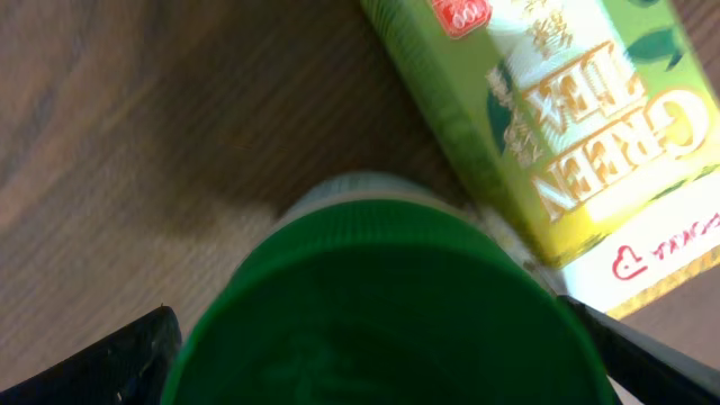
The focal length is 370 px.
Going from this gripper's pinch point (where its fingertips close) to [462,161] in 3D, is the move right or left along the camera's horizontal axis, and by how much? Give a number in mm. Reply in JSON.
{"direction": "right", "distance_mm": 33}

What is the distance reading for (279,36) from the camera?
0.409ft

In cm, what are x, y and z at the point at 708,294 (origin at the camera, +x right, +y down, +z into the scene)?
(13.4, 3.6, 13.8)

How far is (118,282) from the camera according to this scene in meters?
0.137

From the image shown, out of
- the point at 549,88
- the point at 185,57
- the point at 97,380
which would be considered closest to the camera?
the point at 97,380

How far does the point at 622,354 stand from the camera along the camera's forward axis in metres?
0.069

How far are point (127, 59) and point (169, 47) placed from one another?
1.5 centimetres

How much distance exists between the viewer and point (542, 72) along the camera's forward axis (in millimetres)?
89

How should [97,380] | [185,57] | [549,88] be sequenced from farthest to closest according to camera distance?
[185,57] → [549,88] → [97,380]

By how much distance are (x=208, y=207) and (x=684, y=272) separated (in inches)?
5.79

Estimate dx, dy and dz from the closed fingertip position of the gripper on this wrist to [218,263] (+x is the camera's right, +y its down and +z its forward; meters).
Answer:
(-0.051, -0.011, 0.042)

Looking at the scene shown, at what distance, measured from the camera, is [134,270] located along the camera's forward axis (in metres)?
0.137

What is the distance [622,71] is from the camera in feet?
0.290

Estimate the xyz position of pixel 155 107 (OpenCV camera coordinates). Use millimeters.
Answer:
(-71, -33, 128)

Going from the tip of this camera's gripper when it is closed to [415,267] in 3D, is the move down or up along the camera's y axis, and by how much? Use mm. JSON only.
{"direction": "up", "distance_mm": 24}

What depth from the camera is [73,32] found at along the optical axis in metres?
0.124

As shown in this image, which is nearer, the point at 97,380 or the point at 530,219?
the point at 97,380

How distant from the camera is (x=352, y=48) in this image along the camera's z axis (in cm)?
12.5

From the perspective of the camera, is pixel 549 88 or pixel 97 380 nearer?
pixel 97 380

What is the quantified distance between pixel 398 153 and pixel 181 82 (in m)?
0.080

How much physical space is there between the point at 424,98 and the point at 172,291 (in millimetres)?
115

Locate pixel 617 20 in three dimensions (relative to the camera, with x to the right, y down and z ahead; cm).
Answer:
(6.3, -4.3, 8.7)

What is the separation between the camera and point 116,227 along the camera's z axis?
0.440ft

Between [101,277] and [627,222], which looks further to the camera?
[101,277]

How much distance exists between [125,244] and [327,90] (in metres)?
0.094

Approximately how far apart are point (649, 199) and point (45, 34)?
0.193m

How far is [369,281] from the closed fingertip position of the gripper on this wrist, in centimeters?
4.2
